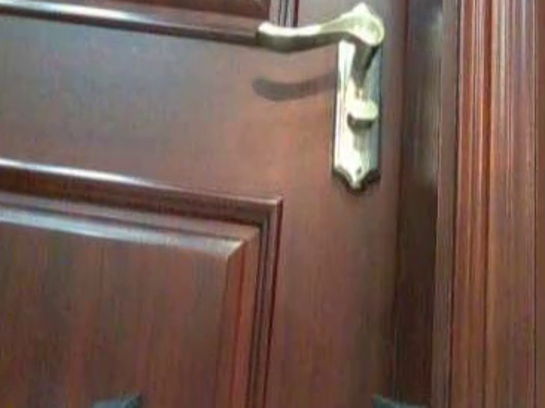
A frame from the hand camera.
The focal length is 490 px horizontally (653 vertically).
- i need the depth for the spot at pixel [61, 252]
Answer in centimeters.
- Roughly 42.9cm.
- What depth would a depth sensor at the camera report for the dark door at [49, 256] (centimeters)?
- Roughly 42.7cm.
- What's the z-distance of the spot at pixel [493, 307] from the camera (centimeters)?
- Roughly 35.3cm.
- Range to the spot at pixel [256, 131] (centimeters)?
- Roughly 46.3cm.
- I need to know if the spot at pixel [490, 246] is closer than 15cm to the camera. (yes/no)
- No.
